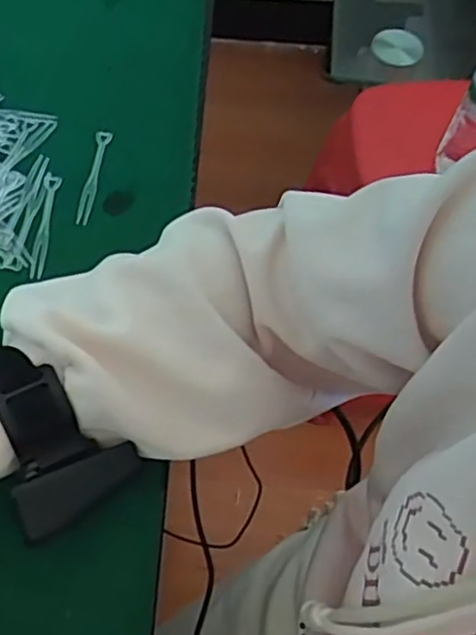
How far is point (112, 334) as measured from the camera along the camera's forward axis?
1.167 feet

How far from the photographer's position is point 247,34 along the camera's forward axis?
5.528ft

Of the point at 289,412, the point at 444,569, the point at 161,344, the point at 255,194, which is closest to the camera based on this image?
the point at 444,569

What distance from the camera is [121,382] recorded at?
0.345 m

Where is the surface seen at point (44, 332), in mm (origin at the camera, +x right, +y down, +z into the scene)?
(-98, 8, 339)

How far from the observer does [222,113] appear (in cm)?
157.7

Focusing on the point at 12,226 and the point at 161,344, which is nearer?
the point at 161,344

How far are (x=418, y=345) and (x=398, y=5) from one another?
133.4 cm

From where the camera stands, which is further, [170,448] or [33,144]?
[33,144]

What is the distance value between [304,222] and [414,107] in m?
0.732

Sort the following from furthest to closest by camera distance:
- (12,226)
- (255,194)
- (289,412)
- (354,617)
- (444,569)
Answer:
(255,194), (12,226), (289,412), (354,617), (444,569)

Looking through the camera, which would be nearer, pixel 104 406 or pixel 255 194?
pixel 104 406

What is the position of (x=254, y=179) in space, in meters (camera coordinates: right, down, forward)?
(0.034, -0.307, 1.569)

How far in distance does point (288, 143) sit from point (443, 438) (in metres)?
1.362

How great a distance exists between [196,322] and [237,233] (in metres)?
0.065

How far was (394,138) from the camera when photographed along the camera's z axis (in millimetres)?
1069

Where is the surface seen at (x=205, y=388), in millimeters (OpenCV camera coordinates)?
(-18, 38, 366)

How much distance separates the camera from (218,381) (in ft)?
1.218

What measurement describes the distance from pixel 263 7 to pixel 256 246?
4.667ft

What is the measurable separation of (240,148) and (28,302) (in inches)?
50.08

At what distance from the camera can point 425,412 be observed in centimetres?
35.2

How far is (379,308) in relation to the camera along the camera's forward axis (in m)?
0.342

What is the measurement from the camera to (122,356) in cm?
35.1
